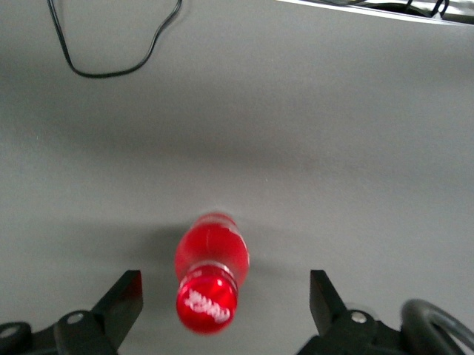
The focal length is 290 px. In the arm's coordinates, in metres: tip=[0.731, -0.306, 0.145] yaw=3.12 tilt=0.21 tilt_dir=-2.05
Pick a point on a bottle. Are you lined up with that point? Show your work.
Bottle: at (203, 299)
Going straight down, the gripper lands at: (222, 275)
Offset right in the image ~ -0.009 m
Offset up in the image ~ 0.002 m
Image right, in the arm's axes = (cos(yaw), sin(yaw)) = (cos(3.12), sin(3.12)) = (-1.000, 0.022)
Image up, in the arm's axes = (-sin(yaw), cos(yaw)) = (-0.022, -1.000)
Move = offset right * image right + offset up * image up = -0.009 * (-1.000, 0.022) + 0.002 * (-0.022, -1.000) = (0.009, -0.002) m
New position = tip + move = (0.731, -0.306) + (0.009, -0.002) = (0.740, -0.308) m
Distance to move = sqrt(0.009**2 + (-0.002)**2) = 0.009 m
Lined up (within 0.02 m)? 0.009 < 0.02, so yes
